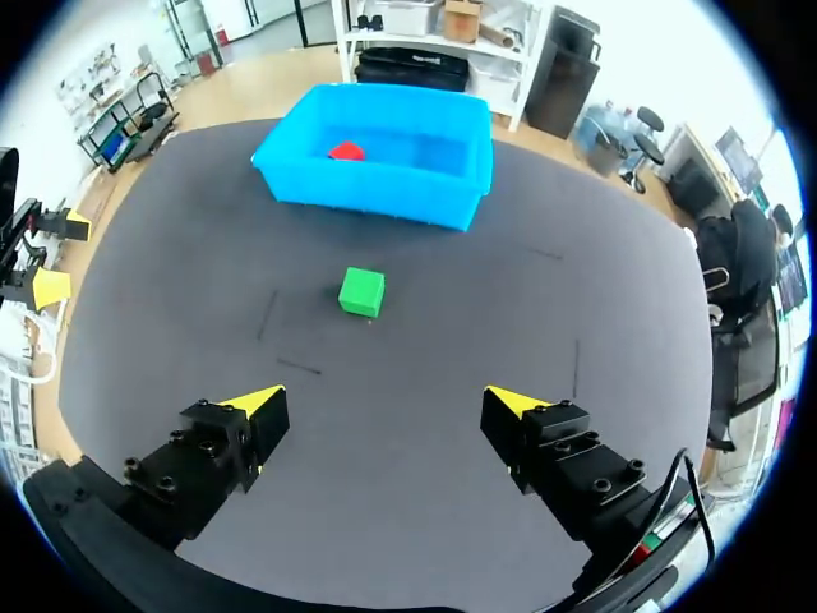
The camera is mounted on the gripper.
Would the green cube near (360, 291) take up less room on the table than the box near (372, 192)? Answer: yes
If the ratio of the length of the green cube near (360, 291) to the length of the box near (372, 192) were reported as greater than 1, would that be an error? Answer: yes
